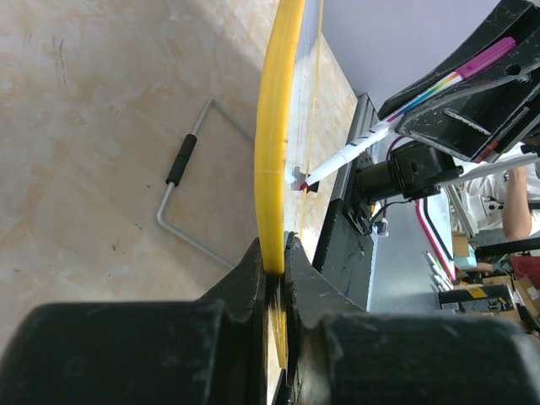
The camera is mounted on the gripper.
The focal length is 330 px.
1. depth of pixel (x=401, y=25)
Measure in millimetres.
664 millimetres
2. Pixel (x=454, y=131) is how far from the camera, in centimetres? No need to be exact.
23 centimetres
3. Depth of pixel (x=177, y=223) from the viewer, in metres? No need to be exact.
0.26 metres
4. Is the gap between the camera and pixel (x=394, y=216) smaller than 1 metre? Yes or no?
Yes
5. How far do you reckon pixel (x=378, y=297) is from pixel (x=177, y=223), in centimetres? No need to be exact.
38 centimetres
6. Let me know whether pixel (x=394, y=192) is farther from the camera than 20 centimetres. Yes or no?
Yes
